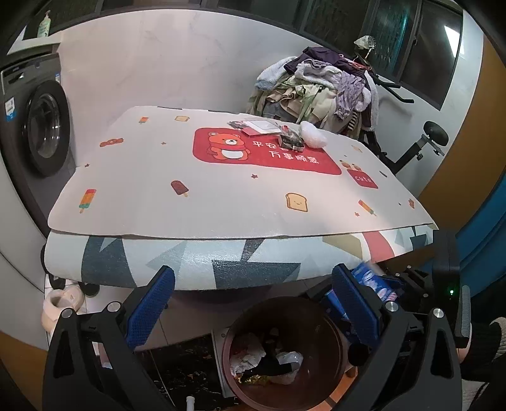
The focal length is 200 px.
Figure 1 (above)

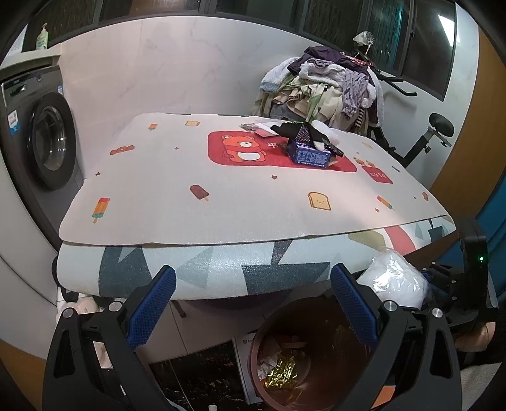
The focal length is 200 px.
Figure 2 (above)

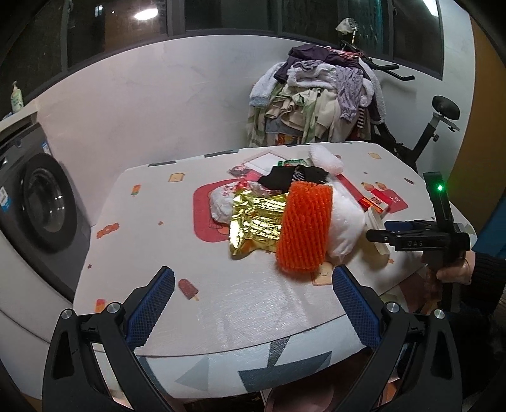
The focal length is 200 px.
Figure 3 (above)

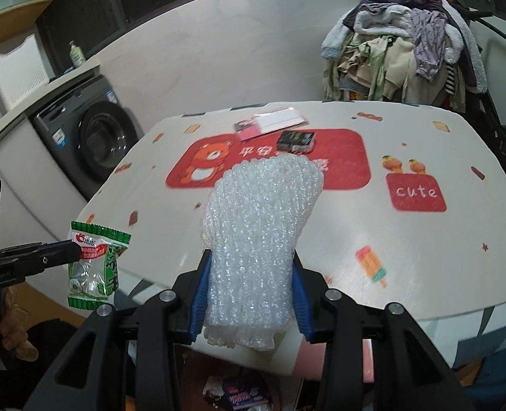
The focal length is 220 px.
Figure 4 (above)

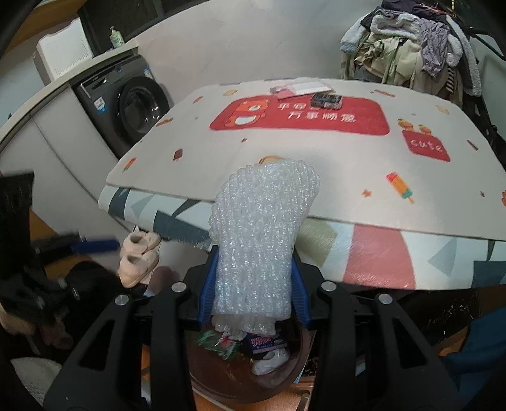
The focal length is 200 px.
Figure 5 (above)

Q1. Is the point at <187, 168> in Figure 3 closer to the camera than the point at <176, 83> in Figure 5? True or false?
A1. true

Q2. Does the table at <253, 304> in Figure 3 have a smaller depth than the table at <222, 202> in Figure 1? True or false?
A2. true

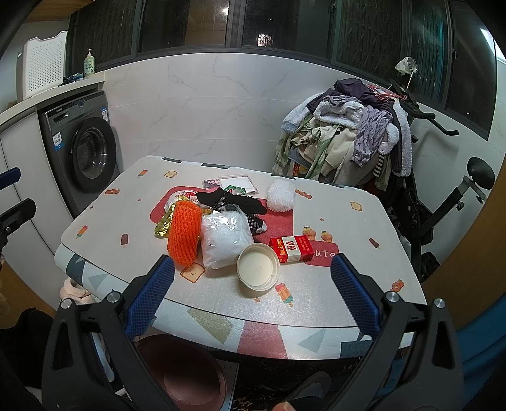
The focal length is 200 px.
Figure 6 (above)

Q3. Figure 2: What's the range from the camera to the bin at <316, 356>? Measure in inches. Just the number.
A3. 16.7

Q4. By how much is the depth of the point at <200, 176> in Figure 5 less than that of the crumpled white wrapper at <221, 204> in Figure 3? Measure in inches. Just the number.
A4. 2.0

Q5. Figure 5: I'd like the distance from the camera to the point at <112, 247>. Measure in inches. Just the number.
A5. 6.6

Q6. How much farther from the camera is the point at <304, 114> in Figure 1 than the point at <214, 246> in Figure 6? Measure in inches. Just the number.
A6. 21.0

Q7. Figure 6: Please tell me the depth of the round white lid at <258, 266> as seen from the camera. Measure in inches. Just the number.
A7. 15.0

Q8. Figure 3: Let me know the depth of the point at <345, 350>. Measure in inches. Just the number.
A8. 7.4

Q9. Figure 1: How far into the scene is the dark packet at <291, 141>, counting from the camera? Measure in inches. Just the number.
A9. 19.3

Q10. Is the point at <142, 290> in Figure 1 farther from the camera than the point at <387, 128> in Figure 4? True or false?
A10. false

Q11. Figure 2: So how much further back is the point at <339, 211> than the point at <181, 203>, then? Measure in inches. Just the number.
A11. 1.7

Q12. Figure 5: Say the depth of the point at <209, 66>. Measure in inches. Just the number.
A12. 40.4

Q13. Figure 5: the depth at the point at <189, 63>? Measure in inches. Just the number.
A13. 39.4

